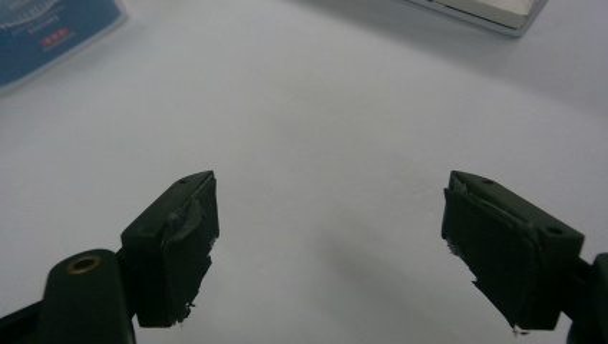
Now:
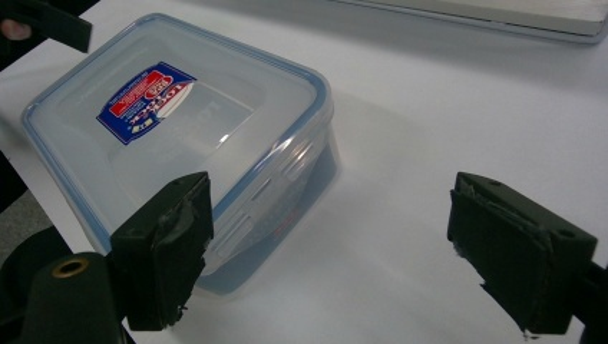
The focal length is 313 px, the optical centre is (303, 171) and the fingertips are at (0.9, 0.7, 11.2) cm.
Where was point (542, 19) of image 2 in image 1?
[477, 6]
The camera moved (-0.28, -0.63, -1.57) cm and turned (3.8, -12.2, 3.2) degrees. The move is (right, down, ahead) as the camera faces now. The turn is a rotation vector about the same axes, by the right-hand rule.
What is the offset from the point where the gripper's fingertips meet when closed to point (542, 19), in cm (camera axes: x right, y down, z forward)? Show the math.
In image 1: (477, 6)
Lens distortion: small
With the camera's turn undone = (477, 6) rotated by (-3.8, 12.2, -3.2) degrees = (558, -4)
Disparity in y = -4 - 19 = -23 px
Pixels from centre = -4 - 171 = -175 px
Depth = (focal length × move down - pixels from centre × move ahead) / disparity = (313 × (-0.63) - (-175) × (-1.57)) / (-23) = (-197.19 - 274.75) / (-23) = -471.94 / (-23) = 20.5 cm
Right of the camera ≈ 15.8 cm
Down from the camera ≈ -10.1 cm
Offset = (right, down, depth) - fingertips = (15.8, -10.1, 20.5) - (0.9, 0.7, 11.2) = (14.9, -10.8, 9.3) cm
Would closing now pinch that exact spot? no
